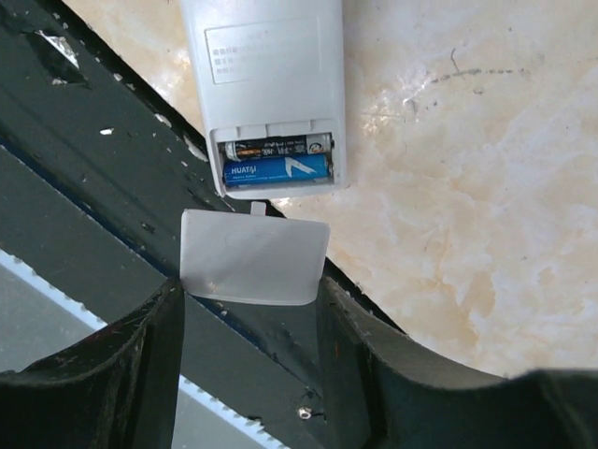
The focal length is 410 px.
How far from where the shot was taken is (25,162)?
0.171 m

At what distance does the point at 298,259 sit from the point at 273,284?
0.013 metres

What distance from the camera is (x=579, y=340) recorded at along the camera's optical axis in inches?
8.91

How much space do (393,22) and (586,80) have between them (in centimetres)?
7.6

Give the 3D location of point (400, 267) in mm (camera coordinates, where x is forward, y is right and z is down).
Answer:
(204, 49, 21)

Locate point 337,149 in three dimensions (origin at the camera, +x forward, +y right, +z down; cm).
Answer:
(15.7, 1.4, -2.9)

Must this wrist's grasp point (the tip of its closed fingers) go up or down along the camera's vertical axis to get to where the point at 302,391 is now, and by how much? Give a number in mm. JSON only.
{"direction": "down", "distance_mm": 79}

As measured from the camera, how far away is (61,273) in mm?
201

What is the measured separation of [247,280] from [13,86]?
12.9 centimetres

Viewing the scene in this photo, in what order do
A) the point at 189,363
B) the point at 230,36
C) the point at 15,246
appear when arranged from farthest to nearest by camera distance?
the point at 189,363, the point at 15,246, the point at 230,36

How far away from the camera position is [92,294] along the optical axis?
20.7 centimetres

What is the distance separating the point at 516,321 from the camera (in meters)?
0.220

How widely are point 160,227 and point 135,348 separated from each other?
0.121 m

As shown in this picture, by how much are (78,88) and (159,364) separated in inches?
5.00

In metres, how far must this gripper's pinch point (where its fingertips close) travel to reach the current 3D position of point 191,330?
0.093

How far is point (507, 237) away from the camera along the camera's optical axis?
0.194 m

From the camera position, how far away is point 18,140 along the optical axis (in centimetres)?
17.0

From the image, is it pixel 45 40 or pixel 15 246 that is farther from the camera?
pixel 15 246

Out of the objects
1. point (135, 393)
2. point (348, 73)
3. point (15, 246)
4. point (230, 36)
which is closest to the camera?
point (135, 393)

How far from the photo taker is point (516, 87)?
0.160m

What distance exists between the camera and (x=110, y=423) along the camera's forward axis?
0.200 feet

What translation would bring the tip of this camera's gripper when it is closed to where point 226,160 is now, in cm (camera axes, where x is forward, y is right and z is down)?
(1.9, -1.3, -4.8)

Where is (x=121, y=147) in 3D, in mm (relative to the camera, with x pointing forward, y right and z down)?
(172, -78, -34)

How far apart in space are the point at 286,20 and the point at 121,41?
0.068 metres

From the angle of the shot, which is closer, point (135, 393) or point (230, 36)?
point (135, 393)

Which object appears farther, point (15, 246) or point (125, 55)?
point (15, 246)

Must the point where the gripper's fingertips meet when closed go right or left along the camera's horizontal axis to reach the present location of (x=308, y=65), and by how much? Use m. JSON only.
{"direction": "right", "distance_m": 0.020}
